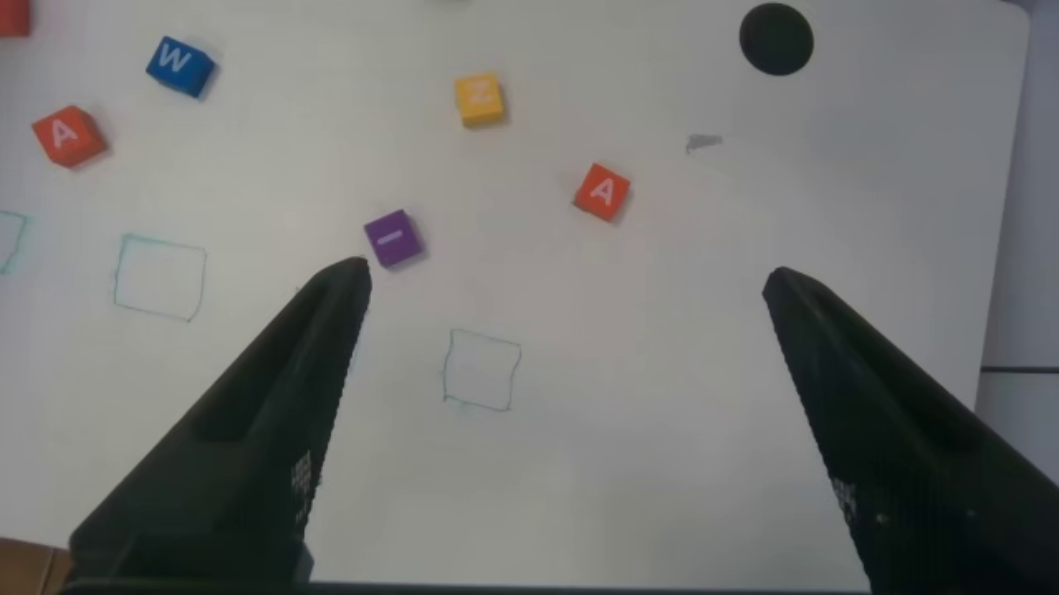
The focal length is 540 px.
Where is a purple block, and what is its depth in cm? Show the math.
Position in the image: (391, 233)
Edge pixels: (383, 216), (403, 260)
Size in the image = √((403 - 383)² + (260 - 216)²) = 48 px
Real size ≈ 3.2 cm
Depth = focal length × real size / size in the image = 540 × 3.2 / 48 = 36.0 cm
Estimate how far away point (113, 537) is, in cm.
6.8
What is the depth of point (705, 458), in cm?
38.0
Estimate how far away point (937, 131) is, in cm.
41.3
